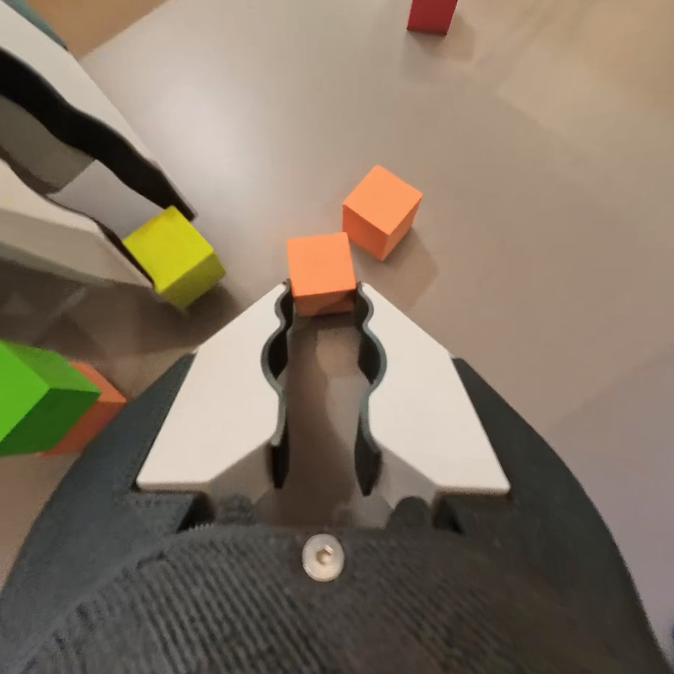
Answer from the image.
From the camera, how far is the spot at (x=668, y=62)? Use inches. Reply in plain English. From where the picture was taken, the spot at (x=668, y=62) is about 7.8 in away.
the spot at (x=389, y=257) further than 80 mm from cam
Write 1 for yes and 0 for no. 1
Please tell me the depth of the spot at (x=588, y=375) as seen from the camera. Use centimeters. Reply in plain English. From where the picture was taken, the spot at (x=588, y=375) is about 15.6 cm away.
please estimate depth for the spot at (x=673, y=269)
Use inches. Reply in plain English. The distance between the lens and the spot at (x=673, y=269) is 6.6 in.
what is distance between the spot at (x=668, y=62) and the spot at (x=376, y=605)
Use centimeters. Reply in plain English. The spot at (x=376, y=605) lies at a distance from the spot at (x=668, y=62) of about 30.9 cm.
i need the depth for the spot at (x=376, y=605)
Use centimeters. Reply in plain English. The depth of the spot at (x=376, y=605) is 4.8 cm.
